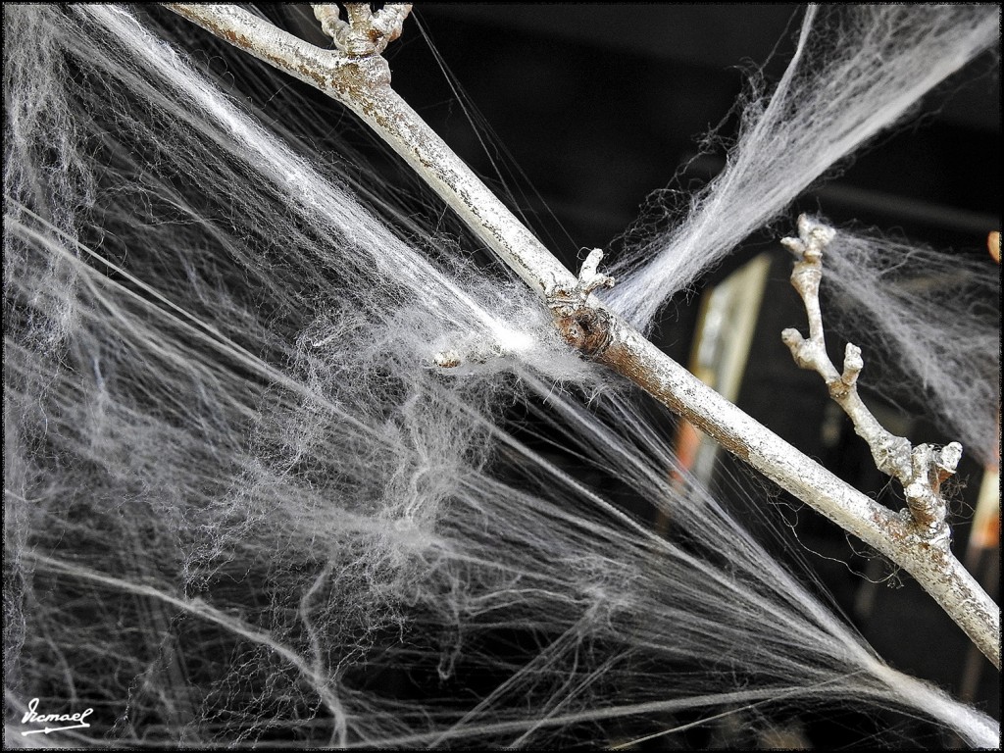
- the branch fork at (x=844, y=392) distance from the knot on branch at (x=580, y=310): 53 millimetres
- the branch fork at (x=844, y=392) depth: 228 millimetres
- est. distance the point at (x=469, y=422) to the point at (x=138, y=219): 92 millimetres
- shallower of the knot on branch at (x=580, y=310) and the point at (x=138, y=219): the knot on branch at (x=580, y=310)
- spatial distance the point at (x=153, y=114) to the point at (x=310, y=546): 98 millimetres
